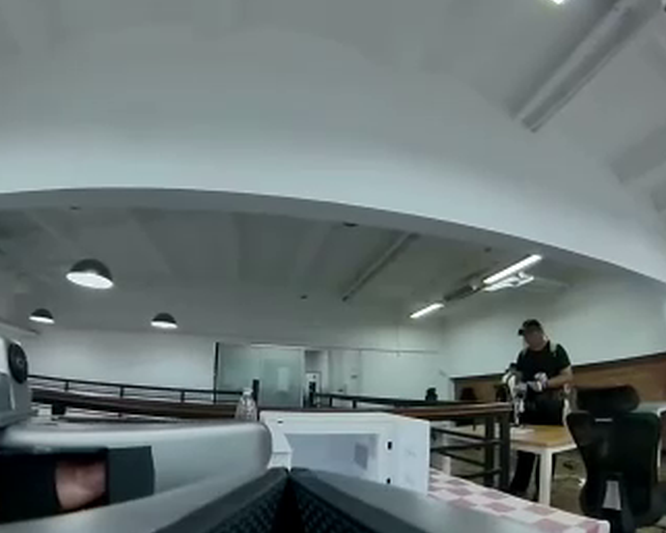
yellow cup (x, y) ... yellow cup not found
further back: the surface at (x=320, y=254) or the surface at (x=106, y=75) ... surface at (x=320, y=254)
the microwave depth (meters) ... 0.96
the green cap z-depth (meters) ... not in view
the surface at (x=92, y=218) distance to camera (meters) ... 3.32
